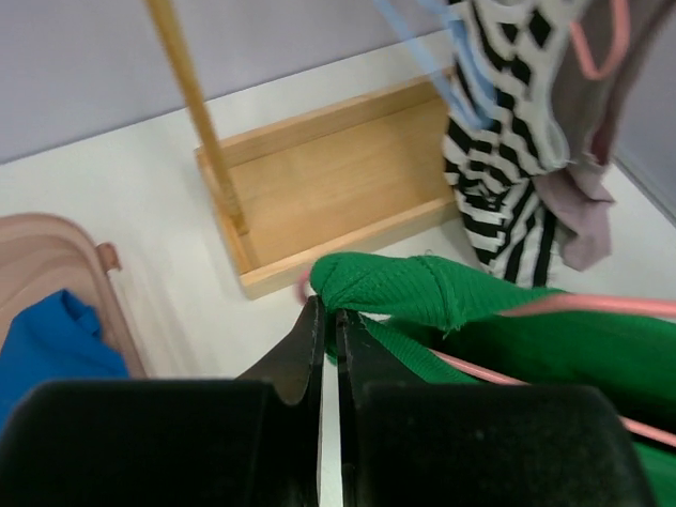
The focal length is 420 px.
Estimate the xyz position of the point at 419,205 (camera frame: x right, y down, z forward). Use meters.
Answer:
(0.111, -0.064, 0.564)

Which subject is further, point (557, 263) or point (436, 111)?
point (436, 111)

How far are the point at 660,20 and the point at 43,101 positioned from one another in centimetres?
73.4

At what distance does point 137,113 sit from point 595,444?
787mm

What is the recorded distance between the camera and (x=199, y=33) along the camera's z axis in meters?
0.622

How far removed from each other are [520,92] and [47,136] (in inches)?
27.01

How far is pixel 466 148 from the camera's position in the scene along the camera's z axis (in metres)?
0.513

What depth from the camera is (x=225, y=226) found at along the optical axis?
0.545 meters

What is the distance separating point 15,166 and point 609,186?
3.075 feet

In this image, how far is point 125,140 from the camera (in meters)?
0.685

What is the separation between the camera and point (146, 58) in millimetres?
618

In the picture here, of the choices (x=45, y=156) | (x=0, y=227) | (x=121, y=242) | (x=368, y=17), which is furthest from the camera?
(x=368, y=17)

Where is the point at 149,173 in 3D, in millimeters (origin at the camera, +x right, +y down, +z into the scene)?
(-296, -125, 653)

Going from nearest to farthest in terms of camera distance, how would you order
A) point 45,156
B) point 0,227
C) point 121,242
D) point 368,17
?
point 0,227 → point 121,242 → point 45,156 → point 368,17

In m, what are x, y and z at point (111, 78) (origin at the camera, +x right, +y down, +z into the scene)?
(-0.339, -0.262, 0.622)

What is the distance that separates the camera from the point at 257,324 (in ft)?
1.765

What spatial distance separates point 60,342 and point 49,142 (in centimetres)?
36.1

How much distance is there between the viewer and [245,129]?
0.698 m

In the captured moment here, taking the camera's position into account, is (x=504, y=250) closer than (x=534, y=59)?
No

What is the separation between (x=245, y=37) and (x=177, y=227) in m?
0.320

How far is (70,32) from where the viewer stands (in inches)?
21.56

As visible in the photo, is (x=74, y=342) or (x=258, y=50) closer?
(x=74, y=342)

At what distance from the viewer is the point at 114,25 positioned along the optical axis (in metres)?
0.563
